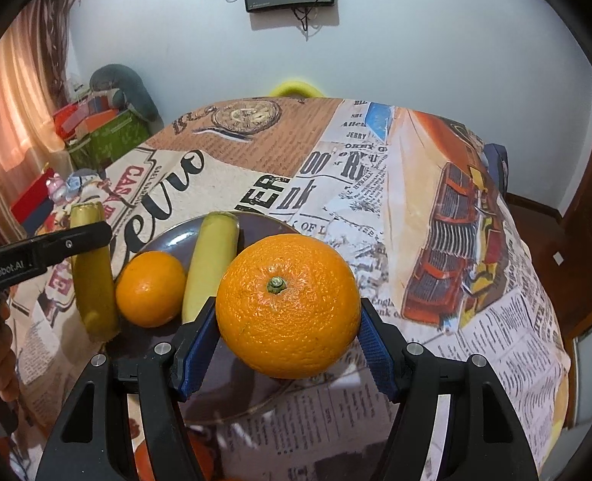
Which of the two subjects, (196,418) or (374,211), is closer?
(196,418)

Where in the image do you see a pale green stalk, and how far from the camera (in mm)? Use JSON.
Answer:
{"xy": [212, 258], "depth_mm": 167}

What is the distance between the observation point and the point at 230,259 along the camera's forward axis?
17.6 centimetres

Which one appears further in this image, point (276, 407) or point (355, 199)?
point (355, 199)

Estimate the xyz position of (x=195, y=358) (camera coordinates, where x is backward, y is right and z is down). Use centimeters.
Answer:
(-7.3, -3.6, 4.3)

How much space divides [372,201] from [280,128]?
0.223 metres

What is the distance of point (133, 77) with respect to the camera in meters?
0.884

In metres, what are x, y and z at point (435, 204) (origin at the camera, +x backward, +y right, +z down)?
(-0.236, 0.161, -0.042)

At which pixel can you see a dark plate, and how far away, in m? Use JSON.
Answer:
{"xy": [171, 235], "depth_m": 0.218}

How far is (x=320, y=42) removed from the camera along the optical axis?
79.8cm

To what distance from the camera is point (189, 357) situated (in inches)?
2.72

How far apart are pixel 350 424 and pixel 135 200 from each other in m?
0.369

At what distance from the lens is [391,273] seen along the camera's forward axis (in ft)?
0.603

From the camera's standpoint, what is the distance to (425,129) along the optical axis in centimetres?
31.3

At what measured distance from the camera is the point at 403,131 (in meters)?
0.322

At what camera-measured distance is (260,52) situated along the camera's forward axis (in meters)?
0.872

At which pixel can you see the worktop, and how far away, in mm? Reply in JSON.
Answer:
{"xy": [370, 174], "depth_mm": 283}

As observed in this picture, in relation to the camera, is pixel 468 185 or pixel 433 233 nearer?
pixel 433 233

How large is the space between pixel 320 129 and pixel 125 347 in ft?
1.324

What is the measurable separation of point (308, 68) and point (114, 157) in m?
1.169
